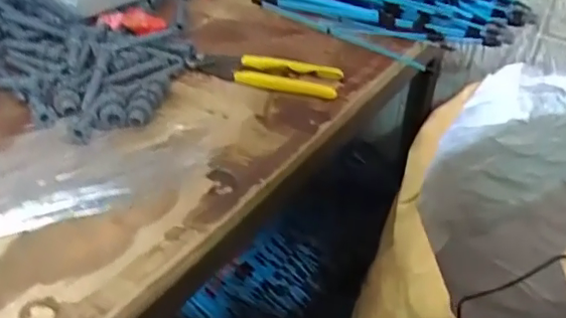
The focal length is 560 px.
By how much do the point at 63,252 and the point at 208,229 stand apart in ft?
0.35

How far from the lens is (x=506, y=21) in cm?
69.7

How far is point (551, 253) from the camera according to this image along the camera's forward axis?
855 millimetres

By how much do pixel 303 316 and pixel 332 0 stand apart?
465mm

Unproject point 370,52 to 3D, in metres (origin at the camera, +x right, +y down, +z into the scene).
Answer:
(0.101, -0.123, 0.645)

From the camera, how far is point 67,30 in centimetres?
64.0

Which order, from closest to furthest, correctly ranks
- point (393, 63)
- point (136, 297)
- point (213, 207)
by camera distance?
point (136, 297) → point (213, 207) → point (393, 63)

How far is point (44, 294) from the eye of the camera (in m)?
0.38

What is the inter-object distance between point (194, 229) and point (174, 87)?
0.20 meters

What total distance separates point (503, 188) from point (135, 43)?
1.864ft

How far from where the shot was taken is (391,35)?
675mm

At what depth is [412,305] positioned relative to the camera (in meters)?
0.47

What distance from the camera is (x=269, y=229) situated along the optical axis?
894 mm

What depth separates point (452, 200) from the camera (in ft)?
2.78

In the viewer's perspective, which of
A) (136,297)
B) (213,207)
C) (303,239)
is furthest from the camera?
(303,239)

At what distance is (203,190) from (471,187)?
50.7 cm

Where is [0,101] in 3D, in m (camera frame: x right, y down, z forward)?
(-0.283, -0.058, 0.559)

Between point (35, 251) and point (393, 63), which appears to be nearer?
point (35, 251)

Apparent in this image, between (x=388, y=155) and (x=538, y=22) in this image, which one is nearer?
(x=538, y=22)

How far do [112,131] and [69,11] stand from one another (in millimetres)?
206

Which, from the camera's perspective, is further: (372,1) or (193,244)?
(372,1)

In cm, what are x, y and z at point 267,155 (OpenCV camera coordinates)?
(-1.4, -0.3, 50.0)

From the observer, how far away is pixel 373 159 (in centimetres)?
91.1
